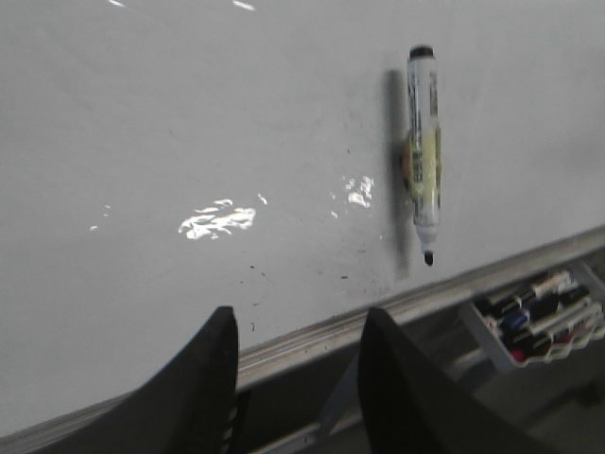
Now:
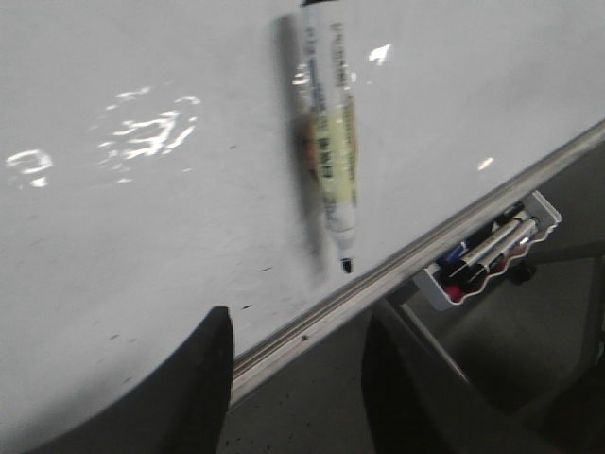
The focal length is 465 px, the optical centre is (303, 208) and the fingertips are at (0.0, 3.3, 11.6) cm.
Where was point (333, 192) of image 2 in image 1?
[421, 193]
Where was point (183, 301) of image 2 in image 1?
[301, 255]
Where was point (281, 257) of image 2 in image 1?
[374, 245]
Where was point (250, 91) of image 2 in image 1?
[364, 114]
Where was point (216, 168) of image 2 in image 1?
[335, 163]
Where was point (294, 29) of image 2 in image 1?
[399, 80]
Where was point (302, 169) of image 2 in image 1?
[395, 181]
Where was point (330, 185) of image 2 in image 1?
[419, 188]
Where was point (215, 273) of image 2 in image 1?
[325, 242]
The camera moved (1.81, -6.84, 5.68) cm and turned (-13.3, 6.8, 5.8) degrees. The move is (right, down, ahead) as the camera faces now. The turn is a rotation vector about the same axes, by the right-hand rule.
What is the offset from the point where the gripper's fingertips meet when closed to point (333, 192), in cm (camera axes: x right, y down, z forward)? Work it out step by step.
In image 1: (421, 193)
Lens distortion: small
With the camera's turn undone = (421, 193) rotated by (13.3, -6.8, -5.8) degrees = (359, 74)
Parallax in y = 74 - 192 = -118 px
Pixels from centre = 74 - 208 = -134 px
Depth = (focal length * move down - pixels from centre * move ahead) / parallax = (465 * (-6.84) - (-134) * 5.68) / (-118) = (-3180.6 - (-761.12)) / (-118) = -2419.48 / (-118) = 20.5 cm
Right of the camera = (x - centre x) * depth / focal length = (333 - 303) * 20.5 / 465 = 1.3 cm
Down from the camera = (y - centre y) * depth / focal length = (192 - 208) * 20.5 / 465 = -0.7 cm
Offset = (right, down, depth) - fingertips = (1.3, -0.7, 20.5) - (0.0, 3.3, 11.6) = (1.3, -4.0, 8.9) cm
Would the fingertips close on that exact spot? no
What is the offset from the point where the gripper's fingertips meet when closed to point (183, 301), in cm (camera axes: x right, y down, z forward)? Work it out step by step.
In image 1: (301, 255)
Lens distortion: small
With the camera's turn undone = (301, 255) rotated by (13.3, -6.8, -5.8) degrees = (245, 149)
Parallax in y = 149 - 301 = -152 px
Pixels from centre = 149 - 208 = -59 px
Depth = (focal length * move down - pixels from centre * move ahead) / parallax = (465 * (-6.84) - (-59) * 5.68) / (-152) = (-3180.6 - (-335.12)) / (-152) = -2845.48 / (-152) = 18.7 cm
Right of the camera = (x - centre x) * depth / focal length = (183 - 303) * 18.7 / 465 = -4.8 cm
Down from the camera = (y - centre y) * depth / focal length = (301 - 208) * 18.7 / 465 = 3.7 cm
Offset = (right, down, depth) - fingertips = (-4.8, 3.7, 18.7) - (0.0, 3.3, 11.6) = (-4.8, 0.4, 7.1) cm
Would the fingertips close on that exact spot? no
